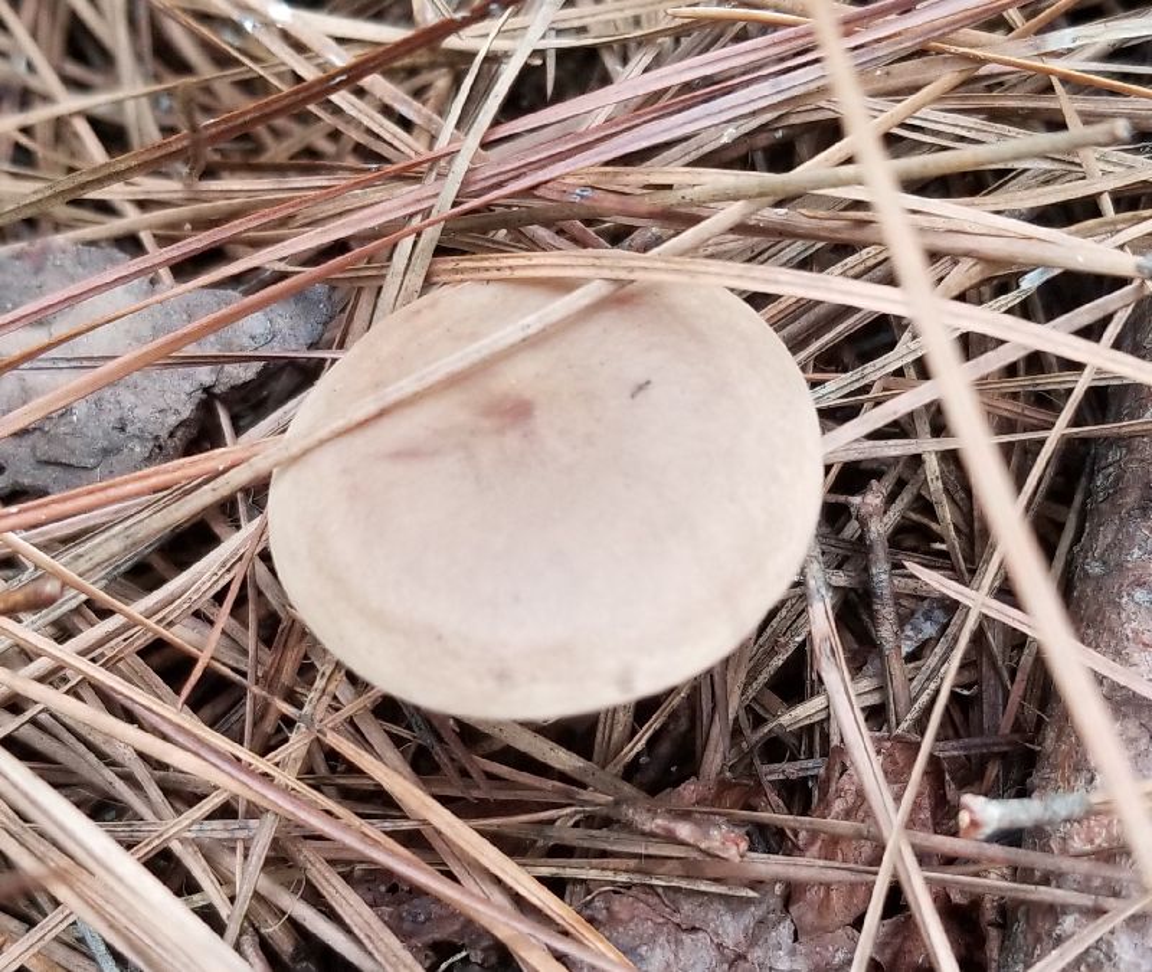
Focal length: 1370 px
Need to know the nearer one: the rotting bark piece located at [866, 853] or the mushroom located at [553, 501]. Answer in a sentence.
Answer:
It's the mushroom.
How distant is the mushroom located at [553, 501] from point [473, 353], in mm? Tell me briefly.
Answer:
Around 20 mm, point to point.
Tell me how far into the scene point [782, 468] sits, measured from the camera. (in mm) Answer in a sentence.
Answer:
Its depth is about 114 mm.
Which is the far one, point [807, 758] or point [473, 353]? Answer in a sentence.
Answer:
Point [807, 758], it's more distant.
Estimate depth: point [382, 630]. (in mm) Tell me briefly.
Answer:
111 mm.
Can you estimate how far the rotting bark piece located at [866, 853] is from point [807, 758], in mm? Tell me briefly.
Answer:
Straight line: 13 mm.
